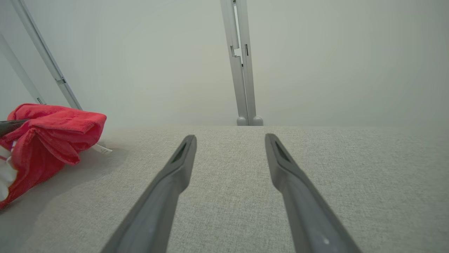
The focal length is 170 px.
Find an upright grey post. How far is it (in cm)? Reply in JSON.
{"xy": [242, 70], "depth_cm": 60.5}
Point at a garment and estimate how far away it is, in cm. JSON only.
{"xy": [48, 130], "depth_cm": 25.5}
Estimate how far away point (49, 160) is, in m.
0.292
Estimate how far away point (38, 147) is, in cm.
26.8
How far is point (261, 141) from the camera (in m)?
0.307
